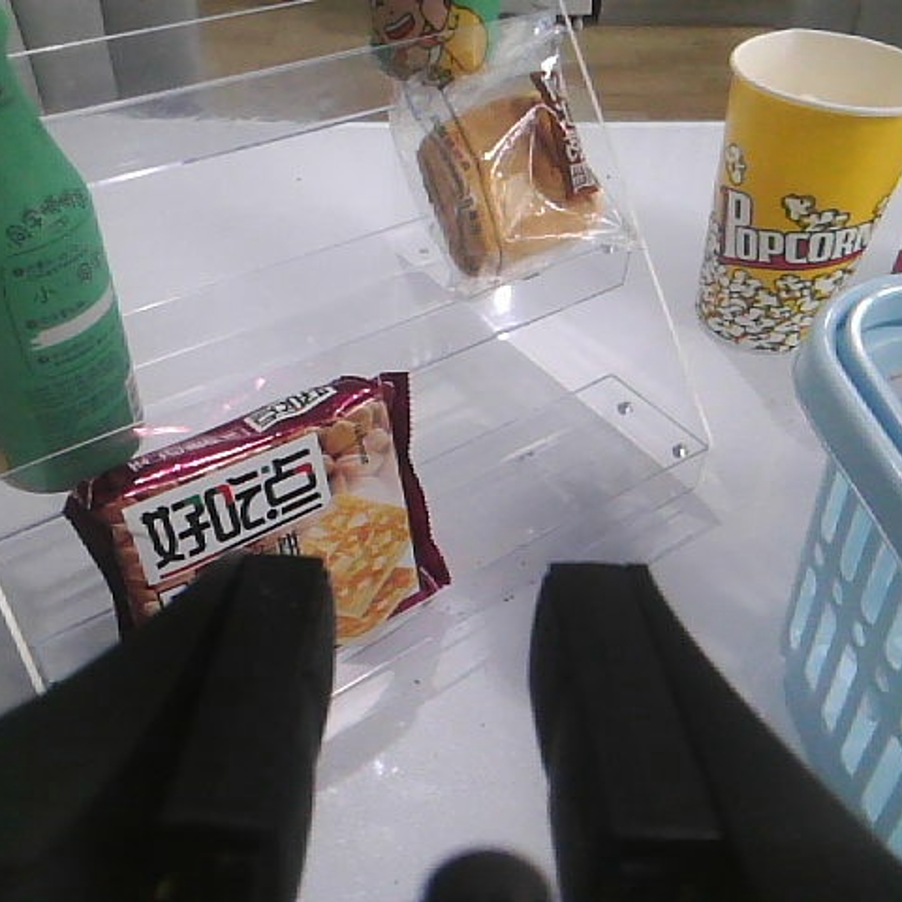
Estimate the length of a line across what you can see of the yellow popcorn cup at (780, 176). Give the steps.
Physical size ≈ 10.1 cm
Opposite edges: (722, 146), (874, 225)
Size in pixels = √((874 − 722)² + (225 − 146)²) = 171 px
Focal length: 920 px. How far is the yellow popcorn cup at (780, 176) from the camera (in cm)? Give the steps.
Distance = focal length × physical size ÷ size in pixels = 920 × 10.1 ÷ 171 = 54.3 cm
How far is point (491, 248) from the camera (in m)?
0.432
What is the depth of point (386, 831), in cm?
37.6
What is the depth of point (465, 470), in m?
0.535
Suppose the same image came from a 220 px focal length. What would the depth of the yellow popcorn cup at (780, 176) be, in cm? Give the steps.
Distance = focal length × physical size ÷ size in pixels = 220 × 10.1 ÷ 171 = 13.0 cm
